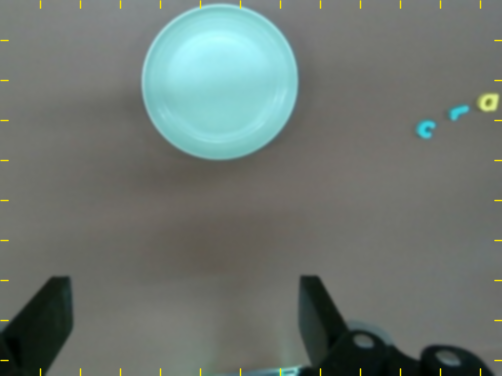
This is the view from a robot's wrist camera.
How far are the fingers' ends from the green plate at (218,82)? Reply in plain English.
The green plate at (218,82) is 37.5 cm away.
